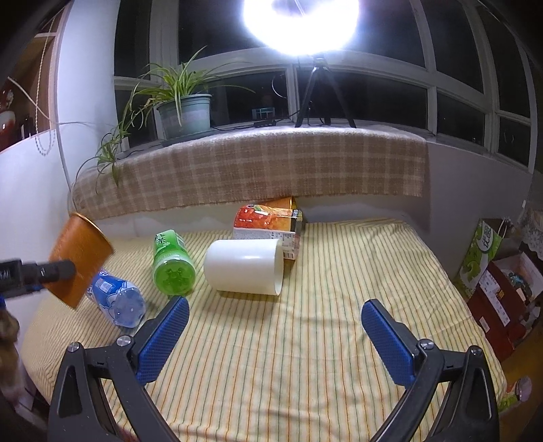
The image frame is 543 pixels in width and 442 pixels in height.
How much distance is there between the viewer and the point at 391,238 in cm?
33.9

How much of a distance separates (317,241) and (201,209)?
0.823ft

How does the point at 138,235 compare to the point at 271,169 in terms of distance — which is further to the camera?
the point at 138,235

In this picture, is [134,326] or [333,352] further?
[134,326]

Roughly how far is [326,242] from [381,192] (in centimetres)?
16.6

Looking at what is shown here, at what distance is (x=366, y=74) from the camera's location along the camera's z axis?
84.0 cm

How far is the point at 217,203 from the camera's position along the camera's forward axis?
1.364 ft

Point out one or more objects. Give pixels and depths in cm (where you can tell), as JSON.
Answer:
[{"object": "cup", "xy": [80, 258]}, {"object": "carton", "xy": [268, 226], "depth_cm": 29.7}, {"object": "striped yellow cloth", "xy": [305, 340], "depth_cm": 21.3}, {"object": "roll", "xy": [243, 270], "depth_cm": 24.2}]

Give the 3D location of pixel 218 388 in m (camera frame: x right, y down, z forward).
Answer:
(-0.057, 0.157, 0.167)

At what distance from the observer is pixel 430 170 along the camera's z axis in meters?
0.357

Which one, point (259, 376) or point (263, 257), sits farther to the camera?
point (263, 257)

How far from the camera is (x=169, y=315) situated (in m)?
0.084

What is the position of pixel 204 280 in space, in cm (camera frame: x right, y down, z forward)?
(-10.9, 7.1, 31.0)

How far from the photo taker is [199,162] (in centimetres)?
37.2

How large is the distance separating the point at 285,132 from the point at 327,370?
1.196 ft

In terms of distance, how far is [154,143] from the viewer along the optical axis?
0.944 metres

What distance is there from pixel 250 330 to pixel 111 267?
35.0cm

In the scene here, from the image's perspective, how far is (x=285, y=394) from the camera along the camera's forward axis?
0.160 m
